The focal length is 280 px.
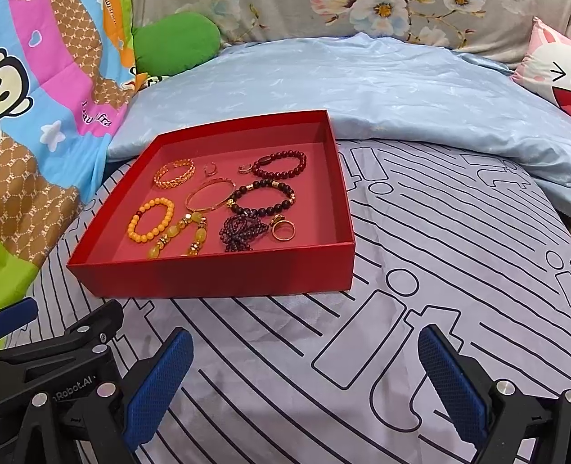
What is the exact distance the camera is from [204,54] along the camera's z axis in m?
0.833

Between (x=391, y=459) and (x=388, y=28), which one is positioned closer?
(x=391, y=459)

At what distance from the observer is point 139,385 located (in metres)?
0.065

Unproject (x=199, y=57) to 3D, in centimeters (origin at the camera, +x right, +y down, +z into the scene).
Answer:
(-31.5, -62.4, 82.3)

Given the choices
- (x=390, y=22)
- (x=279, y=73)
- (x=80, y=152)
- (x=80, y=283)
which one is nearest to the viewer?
(x=80, y=283)

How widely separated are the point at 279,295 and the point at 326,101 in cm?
32.1

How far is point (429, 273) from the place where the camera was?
0.643 feet

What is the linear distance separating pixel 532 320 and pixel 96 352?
27.8 cm

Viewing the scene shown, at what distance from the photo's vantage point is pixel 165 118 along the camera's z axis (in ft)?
1.421

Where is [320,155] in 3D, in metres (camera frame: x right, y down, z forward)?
(0.042, -0.095, 0.337)

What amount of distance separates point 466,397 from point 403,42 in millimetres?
1170

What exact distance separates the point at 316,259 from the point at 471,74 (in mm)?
809

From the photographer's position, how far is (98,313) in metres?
0.126

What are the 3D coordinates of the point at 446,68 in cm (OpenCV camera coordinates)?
(44.1, -47.7, 59.4)

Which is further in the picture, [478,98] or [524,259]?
[478,98]

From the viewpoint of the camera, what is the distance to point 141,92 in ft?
2.215

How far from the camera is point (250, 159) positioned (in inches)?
13.84

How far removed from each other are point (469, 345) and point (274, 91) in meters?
0.474

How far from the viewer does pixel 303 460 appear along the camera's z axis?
4.69 inches

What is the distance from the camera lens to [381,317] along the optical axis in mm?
178

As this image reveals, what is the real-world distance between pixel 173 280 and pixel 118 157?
35.3 cm

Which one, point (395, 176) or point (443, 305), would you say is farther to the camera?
point (395, 176)

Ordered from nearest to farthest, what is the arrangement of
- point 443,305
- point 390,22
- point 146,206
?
point 443,305
point 146,206
point 390,22
